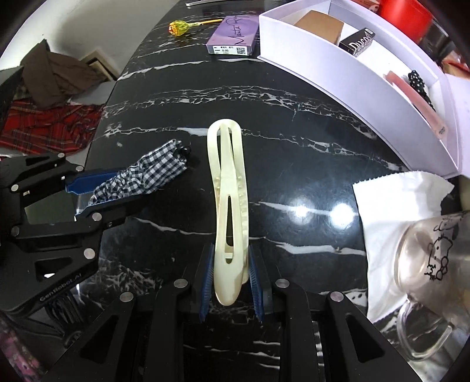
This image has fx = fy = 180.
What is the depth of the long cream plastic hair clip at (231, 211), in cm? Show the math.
Real span ≈ 2.1 cm
Edges: (216, 212), (248, 211)
Span in pixels = √((248 - 216)² + (212 - 211)²) = 32 px
Depth = focal length · real span / span in pixels = 180 · 2.1 / 32 = 11.8 cm
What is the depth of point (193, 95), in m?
0.151
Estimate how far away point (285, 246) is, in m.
0.125
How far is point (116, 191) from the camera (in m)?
0.117
